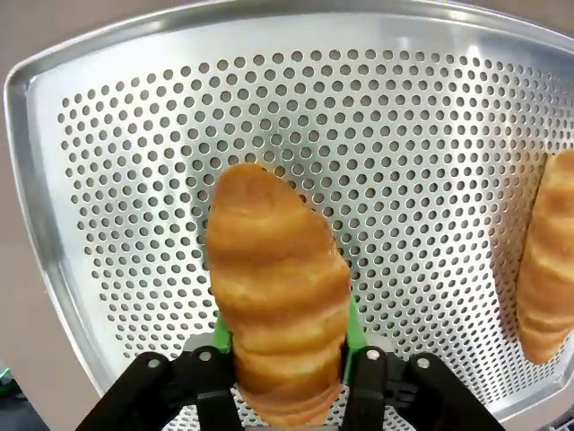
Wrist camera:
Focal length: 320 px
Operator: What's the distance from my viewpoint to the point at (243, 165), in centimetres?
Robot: approx. 12.1 centimetres
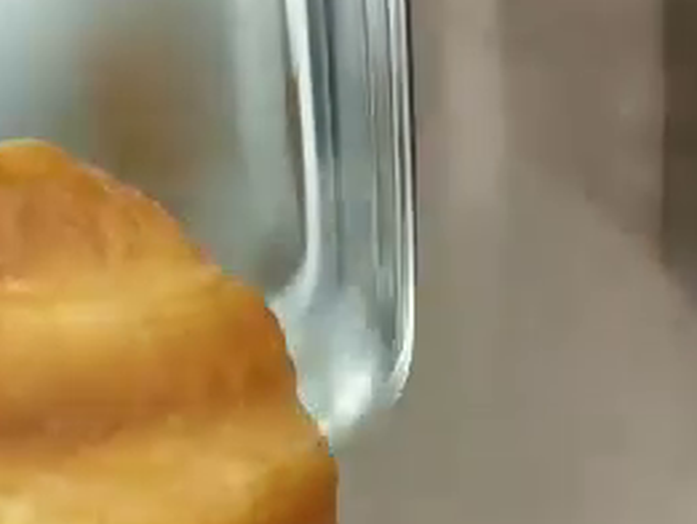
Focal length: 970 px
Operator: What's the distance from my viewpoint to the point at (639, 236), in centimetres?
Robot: approx. 27.9 centimetres
